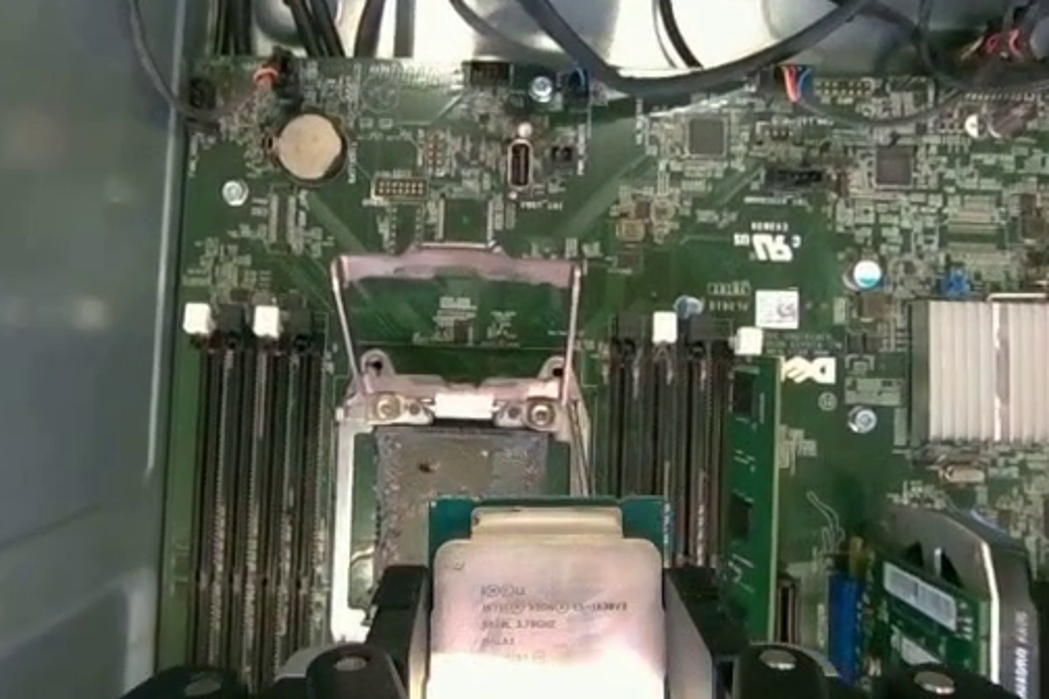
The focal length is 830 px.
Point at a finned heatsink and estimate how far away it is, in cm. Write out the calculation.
Location: (993, 373)
Edge pixels: (994, 300), (994, 442)
Apparent span = 442 - 300 = 142 px
Real span: about 4.1 cm
Distance = focal length * real span / apparent span = 830 * 4.1 / 142 = 24.0 cm
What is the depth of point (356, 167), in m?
0.26
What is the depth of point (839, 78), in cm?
25.7
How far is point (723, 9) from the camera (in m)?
0.27
